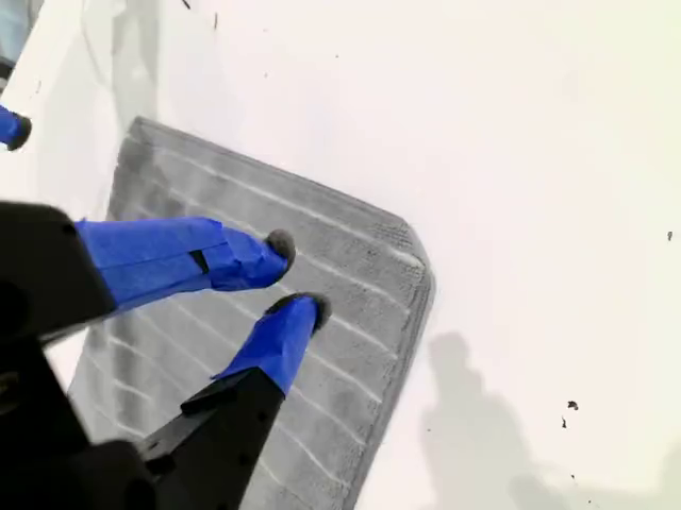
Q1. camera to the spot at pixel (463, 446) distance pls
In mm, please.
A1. 223

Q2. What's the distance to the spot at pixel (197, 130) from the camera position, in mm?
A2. 371

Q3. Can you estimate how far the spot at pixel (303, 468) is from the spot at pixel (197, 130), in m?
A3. 0.254

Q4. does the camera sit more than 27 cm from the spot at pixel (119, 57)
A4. yes

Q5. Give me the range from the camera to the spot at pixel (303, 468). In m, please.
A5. 0.275

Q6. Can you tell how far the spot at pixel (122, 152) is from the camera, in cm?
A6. 43.6

